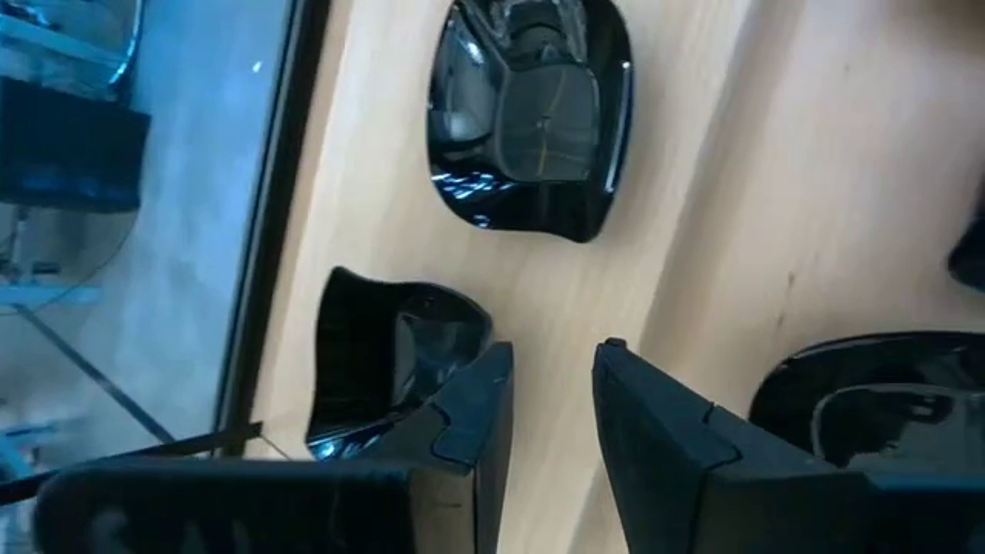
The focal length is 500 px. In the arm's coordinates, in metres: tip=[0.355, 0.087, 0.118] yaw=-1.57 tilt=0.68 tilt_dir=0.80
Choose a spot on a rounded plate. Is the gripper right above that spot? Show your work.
Rounded plate: pixel (530, 114)
Where the gripper would land: (661, 352)
Error right in the picture ~ -0.029 m
Error up in the picture ~ 0.086 m
Picture right, in the arm's axes = (cos(yaw), sin(yaw)) = (cos(-1.57), sin(-1.57)) = (0.001, -1.000)
Picture up, in the arm's axes = (-sin(yaw), cos(yaw)) = (1.000, 0.001)
Move = error right * picture right + error up * picture up = -0.029 * (0.001, -1.000) + 0.086 * (1.000, 0.001) = (0.086, 0.029) m
New position = tip + move = (0.355, 0.087) + (0.086, 0.029) = (0.441, 0.116) m
Length of the move = sqrt(0.086**2 + 0.029**2) = 0.091 m
Lined up (within 0.02 m)? 0.091 >= 0.02, so no
